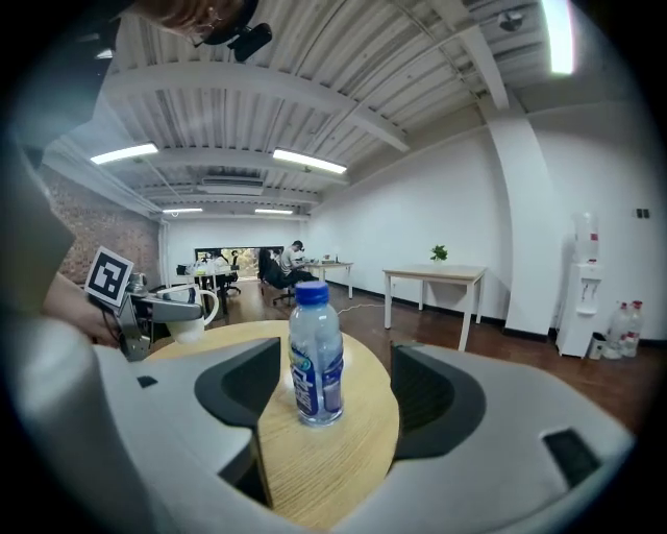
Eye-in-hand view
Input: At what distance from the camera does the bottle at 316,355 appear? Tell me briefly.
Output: The bottle at 316,355 appears at a camera distance of 0.5ft.
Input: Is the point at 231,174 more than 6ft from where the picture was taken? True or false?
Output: True.
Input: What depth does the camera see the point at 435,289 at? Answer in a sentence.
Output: By my estimate, the point at 435,289 is 7.0ft from the camera.
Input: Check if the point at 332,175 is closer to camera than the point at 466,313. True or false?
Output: False.
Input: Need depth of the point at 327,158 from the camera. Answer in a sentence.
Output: Looking through the camera, the point at 327,158 is about 9.2ft away.
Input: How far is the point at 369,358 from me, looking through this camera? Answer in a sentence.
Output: The point at 369,358 has a depth from the camera of 1.1ft.
